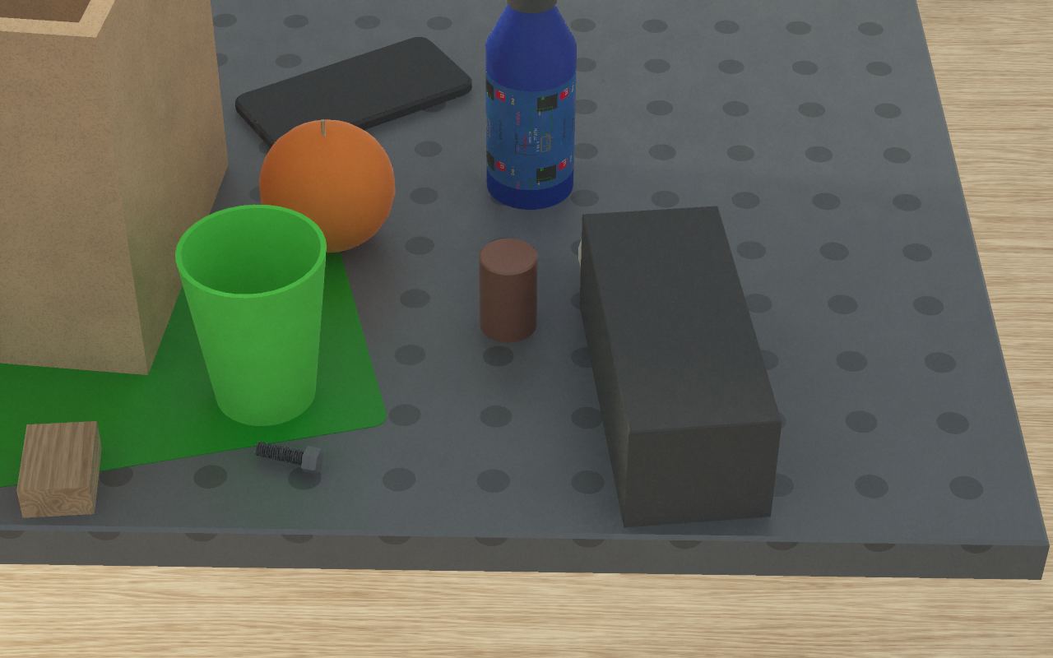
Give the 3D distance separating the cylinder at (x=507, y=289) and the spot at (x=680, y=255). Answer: 9.8 centimetres
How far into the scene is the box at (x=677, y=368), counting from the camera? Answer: 104.3 centimetres
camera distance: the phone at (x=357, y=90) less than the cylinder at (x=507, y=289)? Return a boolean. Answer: false
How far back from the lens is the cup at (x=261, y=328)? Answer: 105.1 centimetres
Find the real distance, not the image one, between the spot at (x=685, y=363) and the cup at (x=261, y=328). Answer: 21.8 centimetres
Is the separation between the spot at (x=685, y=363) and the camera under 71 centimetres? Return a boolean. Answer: false
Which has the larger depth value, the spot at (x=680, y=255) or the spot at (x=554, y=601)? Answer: the spot at (x=554, y=601)
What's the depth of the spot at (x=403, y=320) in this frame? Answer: 117.6 centimetres
